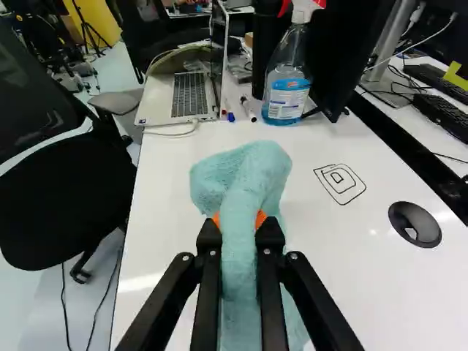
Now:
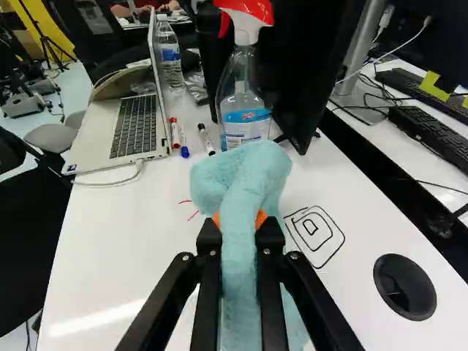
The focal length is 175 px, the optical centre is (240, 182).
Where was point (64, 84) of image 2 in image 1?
[101, 68]
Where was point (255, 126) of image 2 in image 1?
[296, 95]
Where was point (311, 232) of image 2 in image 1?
[337, 181]
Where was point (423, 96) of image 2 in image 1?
[446, 86]
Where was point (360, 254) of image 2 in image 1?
[378, 199]
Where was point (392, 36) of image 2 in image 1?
[421, 31]
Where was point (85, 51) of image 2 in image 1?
[134, 35]
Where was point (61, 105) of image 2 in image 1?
[98, 87]
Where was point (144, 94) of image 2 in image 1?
[193, 71]
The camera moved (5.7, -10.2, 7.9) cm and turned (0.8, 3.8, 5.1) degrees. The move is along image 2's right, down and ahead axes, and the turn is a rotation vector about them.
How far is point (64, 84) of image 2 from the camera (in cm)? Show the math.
Same point in image 1: (101, 68)
Lens distortion: too large to triangulate
Depth ≈ 238.6 cm
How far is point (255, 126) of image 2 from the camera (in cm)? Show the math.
Same point in image 1: (296, 95)
Lens distortion: small
Without the rotation = (296, 95) rotated by (-0.8, -3.8, -5.1) degrees = (276, 95)
Parallax in y = 95 - 126 = -31 px
Pixels from centre = 95 - 182 = -87 px
Depth = (focal length × move down - pixels from centre × move ahead) / parallax = (175 × (-10.2) - (-87) × 7.9) / (-31) = (-1785 - (-687.3)) / (-31) = -1097.7 / (-31) = 35.4 cm
